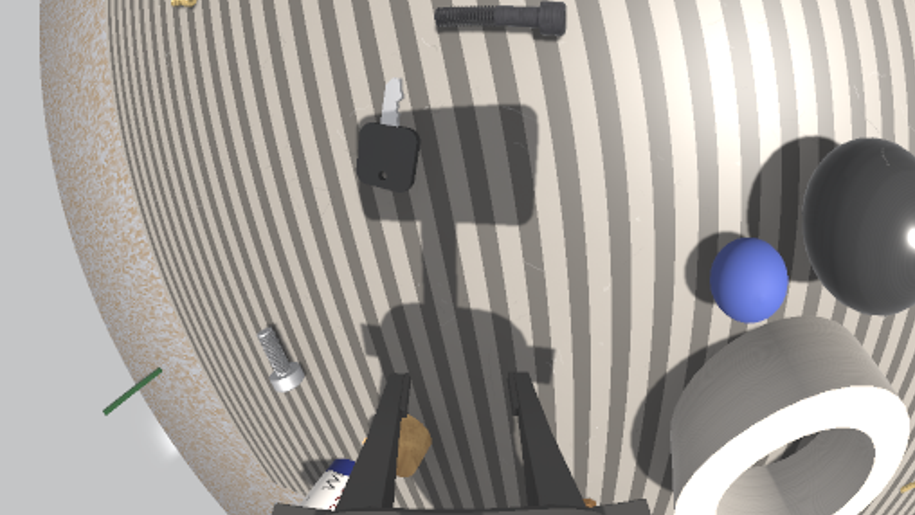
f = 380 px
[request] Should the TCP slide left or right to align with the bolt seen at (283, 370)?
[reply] Left.
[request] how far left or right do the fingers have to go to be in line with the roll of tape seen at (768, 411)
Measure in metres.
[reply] 0.100 metres to the right.
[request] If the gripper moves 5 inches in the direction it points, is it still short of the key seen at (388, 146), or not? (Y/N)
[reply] N.
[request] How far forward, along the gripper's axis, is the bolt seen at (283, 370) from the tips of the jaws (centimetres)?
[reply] Approx. 7.2 centimetres.
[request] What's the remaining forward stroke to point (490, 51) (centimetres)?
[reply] Approx. 5.6 centimetres.
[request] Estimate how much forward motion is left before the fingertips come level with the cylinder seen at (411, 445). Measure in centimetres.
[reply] Approx. 3.5 centimetres.
